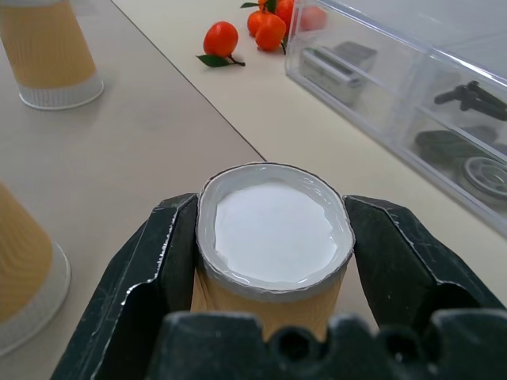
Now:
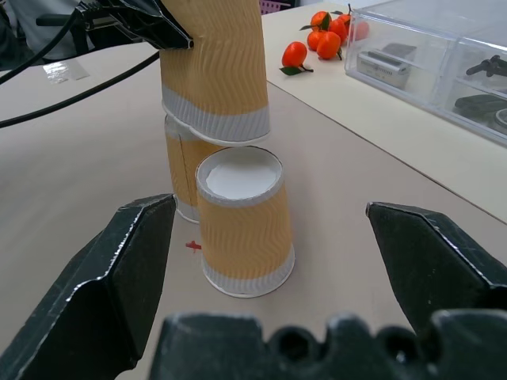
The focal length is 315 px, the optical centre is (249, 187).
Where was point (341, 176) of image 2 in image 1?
hidden
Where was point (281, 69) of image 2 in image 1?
[200, 57]
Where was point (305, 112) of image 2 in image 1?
[216, 125]
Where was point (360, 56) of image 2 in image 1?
[303, 54]
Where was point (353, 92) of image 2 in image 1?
[289, 101]
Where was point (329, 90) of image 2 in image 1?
[259, 95]
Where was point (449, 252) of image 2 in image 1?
on the gripper
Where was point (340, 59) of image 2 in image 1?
[283, 54]
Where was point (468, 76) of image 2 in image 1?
[436, 105]
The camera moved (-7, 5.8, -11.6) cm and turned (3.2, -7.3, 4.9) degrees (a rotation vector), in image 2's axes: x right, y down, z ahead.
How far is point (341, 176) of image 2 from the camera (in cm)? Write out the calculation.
Match in image 1: hidden, so can't triangulate
Depth: about 30.7 cm
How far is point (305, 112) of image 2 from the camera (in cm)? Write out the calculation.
Match in image 1: (216, 125)
Lens distortion: small
Without the rotation = (216, 125) rotated by (-3.2, 7.3, -4.9) degrees = (252, 145)
Parallax in x = 252 - 305 = -53 px
Pixels from centre = 252 - 249 = 3 px
Depth = (focal length * move right - pixels from centre * move ahead) / parallax = (315 * (-7) - 3 * (-11.6)) / (-53) = (-2205 - (-34.8)) / (-53) = -2170.2 / (-53) = 40.9 cm
